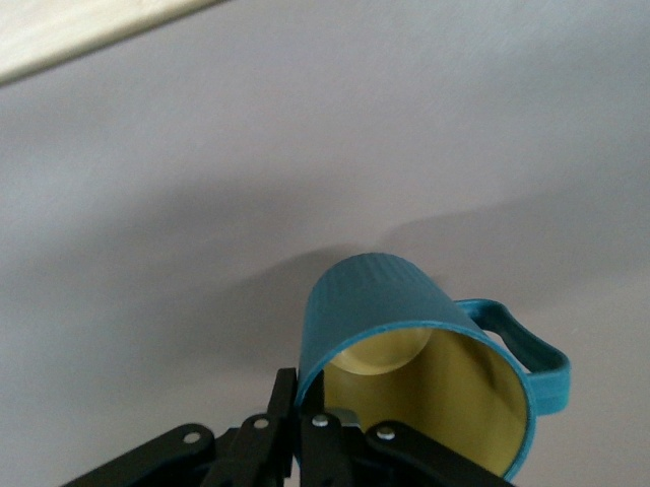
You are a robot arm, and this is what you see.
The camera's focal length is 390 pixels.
Input: Is the distance from the camera to the brown table at x=76, y=24 greater than the distance to the ribbed teal-green cup at x=391, y=305? Reply YES or NO.
Output: YES.
Input: What is the distance between the camera and pixel x=372, y=260? Answer in cm. Reply in plain English.
Output: Along the camera's viewing axis, pixel x=372, y=260 is 21.9cm out.
Input: distance camera pixel x=634, y=75
Answer in cm. Reply in plain English.
Output: Pixel x=634, y=75 lies at roughly 23.4cm from the camera.
Input: Is the gap between the camera and pixel x=599, y=262 smaller than 10cm? Reply YES or NO.
Output: NO.
Input: Estimate the true distance between the ribbed teal-green cup at x=391, y=305 and the brown table at x=76, y=24. Answer in cm. Reply in plain English.
Output: The real-world distance between the ribbed teal-green cup at x=391, y=305 and the brown table at x=76, y=24 is approximately 25.5cm.
